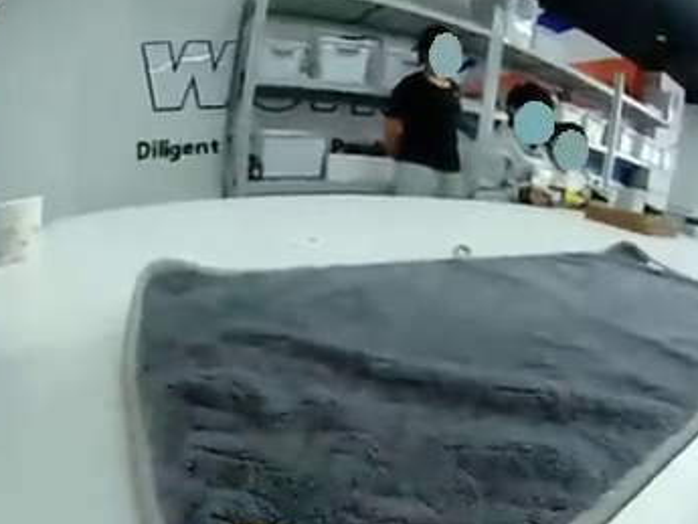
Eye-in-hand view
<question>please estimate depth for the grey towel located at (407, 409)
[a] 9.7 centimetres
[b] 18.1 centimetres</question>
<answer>b</answer>
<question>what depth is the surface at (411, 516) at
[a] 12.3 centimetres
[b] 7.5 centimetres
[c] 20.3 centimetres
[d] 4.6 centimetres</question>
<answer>a</answer>
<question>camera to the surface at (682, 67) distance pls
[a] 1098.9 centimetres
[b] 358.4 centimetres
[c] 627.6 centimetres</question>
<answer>b</answer>
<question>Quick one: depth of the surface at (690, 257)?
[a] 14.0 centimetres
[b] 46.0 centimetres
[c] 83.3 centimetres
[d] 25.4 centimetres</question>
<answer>c</answer>
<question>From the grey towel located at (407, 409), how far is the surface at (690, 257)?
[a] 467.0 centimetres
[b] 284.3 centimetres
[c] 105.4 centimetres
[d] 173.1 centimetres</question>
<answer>c</answer>
